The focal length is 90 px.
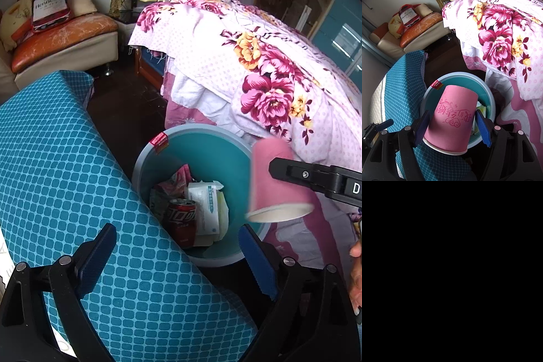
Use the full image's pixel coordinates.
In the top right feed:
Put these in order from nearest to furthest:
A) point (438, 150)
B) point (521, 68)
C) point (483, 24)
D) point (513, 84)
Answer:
point (438, 150), point (521, 68), point (483, 24), point (513, 84)

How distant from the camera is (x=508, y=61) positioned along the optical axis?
5.91 inches

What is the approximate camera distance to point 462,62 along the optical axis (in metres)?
0.87

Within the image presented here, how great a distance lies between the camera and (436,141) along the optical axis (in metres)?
0.09

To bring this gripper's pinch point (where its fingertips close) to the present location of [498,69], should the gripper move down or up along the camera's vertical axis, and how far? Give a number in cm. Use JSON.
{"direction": "up", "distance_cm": 8.9}

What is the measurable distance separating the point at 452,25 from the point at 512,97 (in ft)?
1.58

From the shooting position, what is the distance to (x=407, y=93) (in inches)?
10.04

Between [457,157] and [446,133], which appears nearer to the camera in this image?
[446,133]

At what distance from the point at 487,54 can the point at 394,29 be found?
4.487ft

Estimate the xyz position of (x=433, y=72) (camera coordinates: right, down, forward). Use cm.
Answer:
(-22.4, -21.0, 99.5)

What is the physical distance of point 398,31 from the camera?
85.2 cm

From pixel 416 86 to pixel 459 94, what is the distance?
0.25m

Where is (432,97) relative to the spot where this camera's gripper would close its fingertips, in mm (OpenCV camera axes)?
(-75, -12, 172)

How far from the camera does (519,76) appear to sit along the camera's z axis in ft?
0.43

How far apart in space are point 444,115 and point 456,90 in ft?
0.12

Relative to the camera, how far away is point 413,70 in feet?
1.17

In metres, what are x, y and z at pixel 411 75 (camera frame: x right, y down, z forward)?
(-0.169, -0.059, 0.316)

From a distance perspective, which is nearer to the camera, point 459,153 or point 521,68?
point 459,153

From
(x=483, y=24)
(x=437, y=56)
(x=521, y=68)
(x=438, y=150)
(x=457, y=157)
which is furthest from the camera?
(x=437, y=56)

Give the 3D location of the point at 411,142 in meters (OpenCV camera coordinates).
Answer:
(-0.038, 0.047, 0.061)

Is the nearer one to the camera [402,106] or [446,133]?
[446,133]

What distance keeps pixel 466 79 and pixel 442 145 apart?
0.21m

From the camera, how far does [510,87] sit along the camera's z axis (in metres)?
0.24

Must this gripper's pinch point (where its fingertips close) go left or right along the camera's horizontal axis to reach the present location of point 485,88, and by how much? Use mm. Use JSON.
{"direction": "right", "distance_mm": 85}

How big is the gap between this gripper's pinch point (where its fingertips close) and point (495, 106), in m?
0.12

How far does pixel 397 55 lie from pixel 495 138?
1216mm

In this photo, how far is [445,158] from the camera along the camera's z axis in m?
0.21
